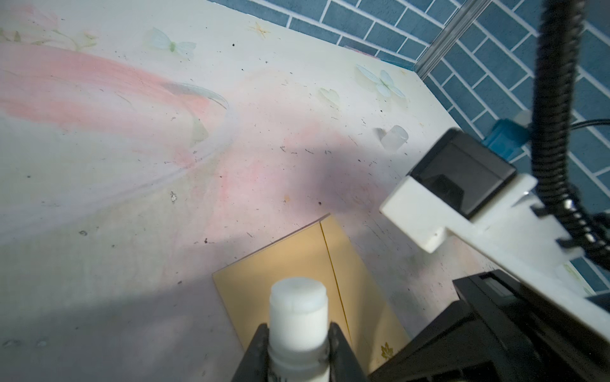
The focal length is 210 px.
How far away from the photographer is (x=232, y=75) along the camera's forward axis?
237 millimetres

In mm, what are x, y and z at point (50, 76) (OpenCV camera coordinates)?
(-173, -88, 151)

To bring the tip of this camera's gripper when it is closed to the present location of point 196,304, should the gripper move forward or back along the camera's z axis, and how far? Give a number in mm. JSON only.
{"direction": "forward", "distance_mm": 28}

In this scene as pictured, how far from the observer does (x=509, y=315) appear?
0.099 m

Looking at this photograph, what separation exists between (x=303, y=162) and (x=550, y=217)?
0.168 meters

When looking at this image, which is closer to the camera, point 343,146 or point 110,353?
point 110,353

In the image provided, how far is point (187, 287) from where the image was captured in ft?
0.407

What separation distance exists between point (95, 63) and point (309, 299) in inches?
9.28

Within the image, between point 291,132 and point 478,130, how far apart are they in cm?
55.3

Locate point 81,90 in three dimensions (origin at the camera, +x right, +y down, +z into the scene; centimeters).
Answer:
(-15.6, -8.1, 15.5)

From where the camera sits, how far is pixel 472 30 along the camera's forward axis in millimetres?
507

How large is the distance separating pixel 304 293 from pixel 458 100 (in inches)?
27.24

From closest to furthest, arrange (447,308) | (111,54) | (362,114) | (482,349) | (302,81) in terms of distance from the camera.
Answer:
(482,349) < (447,308) < (111,54) < (302,81) < (362,114)

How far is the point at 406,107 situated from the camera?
1.362 ft

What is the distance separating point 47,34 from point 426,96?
0.614m

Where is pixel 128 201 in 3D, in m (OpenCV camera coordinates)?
(-0.105, -0.005, 0.133)

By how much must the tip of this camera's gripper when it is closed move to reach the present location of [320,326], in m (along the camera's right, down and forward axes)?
(0.009, -0.012, -0.017)

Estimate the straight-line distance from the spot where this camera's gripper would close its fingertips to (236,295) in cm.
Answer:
5.3

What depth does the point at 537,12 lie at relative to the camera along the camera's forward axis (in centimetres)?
42.5

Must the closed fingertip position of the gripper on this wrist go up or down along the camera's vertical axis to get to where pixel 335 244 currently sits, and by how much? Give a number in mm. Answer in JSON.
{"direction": "up", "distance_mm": 23}

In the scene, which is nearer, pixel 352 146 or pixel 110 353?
pixel 110 353

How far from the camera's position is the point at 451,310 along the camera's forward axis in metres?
0.120

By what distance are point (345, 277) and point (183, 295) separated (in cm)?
11.4

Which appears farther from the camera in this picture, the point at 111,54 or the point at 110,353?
the point at 111,54

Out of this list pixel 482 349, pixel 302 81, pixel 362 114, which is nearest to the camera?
pixel 482 349

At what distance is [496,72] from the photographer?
1.589 feet

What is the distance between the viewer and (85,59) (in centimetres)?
16.9
